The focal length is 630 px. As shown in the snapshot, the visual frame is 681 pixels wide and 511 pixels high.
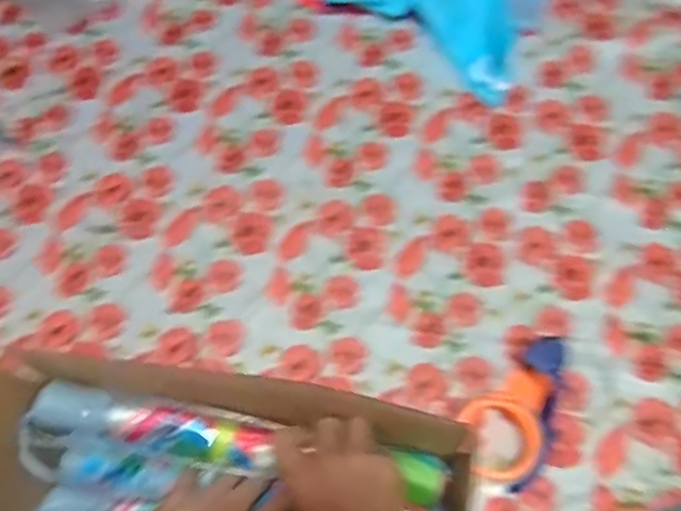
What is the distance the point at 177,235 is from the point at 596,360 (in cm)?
47.9

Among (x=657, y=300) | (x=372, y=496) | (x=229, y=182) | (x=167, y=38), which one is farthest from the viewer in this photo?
(x=167, y=38)

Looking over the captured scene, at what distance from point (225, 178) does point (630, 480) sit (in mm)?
537

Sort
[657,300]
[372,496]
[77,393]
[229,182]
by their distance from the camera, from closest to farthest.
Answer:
[372,496] → [77,393] → [657,300] → [229,182]

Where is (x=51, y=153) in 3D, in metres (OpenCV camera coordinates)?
(-0.353, -0.124, 0.772)

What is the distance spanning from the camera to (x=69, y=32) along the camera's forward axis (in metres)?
0.847

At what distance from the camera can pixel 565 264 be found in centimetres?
69.0

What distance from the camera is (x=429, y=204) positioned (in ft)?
2.378

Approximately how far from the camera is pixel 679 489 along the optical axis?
1.965 ft

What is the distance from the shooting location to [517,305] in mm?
671

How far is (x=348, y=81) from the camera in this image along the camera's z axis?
800 mm

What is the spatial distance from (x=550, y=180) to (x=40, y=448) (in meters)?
0.591

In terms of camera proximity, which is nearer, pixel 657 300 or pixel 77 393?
pixel 77 393

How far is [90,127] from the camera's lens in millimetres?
782

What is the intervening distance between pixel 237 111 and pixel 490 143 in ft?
1.036

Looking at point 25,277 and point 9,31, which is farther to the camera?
point 9,31

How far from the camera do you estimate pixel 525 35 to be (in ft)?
2.611

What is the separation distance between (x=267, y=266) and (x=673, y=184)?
0.477m

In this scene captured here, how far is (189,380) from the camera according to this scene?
0.495m

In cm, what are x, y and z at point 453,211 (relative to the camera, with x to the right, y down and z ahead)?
(13.0, -5.0, 72.1)

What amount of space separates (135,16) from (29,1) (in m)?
0.156

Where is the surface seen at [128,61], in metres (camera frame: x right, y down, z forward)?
(-0.280, -0.256, 0.831)
